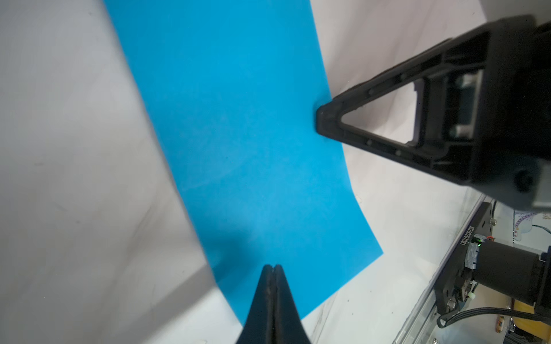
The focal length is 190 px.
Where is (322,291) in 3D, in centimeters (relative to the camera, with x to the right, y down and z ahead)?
(3.7, 8.6, 14.2)

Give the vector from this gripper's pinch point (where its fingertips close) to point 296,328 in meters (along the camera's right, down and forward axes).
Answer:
(0.008, -0.004, -0.034)

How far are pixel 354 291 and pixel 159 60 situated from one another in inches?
7.97

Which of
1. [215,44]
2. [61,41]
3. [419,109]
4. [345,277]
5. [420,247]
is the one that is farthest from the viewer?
[420,247]

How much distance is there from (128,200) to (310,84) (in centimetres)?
10.8

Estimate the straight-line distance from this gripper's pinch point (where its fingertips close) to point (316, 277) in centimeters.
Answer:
5.8

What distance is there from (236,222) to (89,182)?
63mm

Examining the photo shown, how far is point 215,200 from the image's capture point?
96 millimetres

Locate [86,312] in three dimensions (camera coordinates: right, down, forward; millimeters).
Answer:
(-73, 53, 75)

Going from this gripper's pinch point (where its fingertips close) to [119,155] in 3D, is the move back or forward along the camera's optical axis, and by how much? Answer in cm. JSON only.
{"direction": "back", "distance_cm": 1.9}

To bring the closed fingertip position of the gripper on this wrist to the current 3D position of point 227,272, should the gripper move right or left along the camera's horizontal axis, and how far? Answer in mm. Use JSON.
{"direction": "left", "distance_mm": 24}

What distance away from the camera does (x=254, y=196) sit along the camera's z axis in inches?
4.17

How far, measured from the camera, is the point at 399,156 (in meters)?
0.10

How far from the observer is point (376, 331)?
0.625 feet

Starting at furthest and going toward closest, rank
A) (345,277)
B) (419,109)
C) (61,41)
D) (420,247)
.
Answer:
(420,247)
(345,277)
(419,109)
(61,41)

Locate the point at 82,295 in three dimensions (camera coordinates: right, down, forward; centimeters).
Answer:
(-7.3, 4.6, 7.4)

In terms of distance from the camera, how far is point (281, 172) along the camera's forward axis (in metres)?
0.11

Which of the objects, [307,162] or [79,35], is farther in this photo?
[307,162]

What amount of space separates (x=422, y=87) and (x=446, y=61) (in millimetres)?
19

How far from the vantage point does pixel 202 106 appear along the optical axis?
0.287 ft

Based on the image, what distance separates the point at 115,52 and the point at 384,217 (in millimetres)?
211

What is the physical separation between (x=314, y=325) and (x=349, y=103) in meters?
0.15

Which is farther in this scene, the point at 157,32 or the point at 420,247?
the point at 420,247

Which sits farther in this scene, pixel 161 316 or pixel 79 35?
pixel 161 316

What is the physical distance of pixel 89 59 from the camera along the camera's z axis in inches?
2.67

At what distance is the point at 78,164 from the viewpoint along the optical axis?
0.228 ft

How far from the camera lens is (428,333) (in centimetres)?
25.8
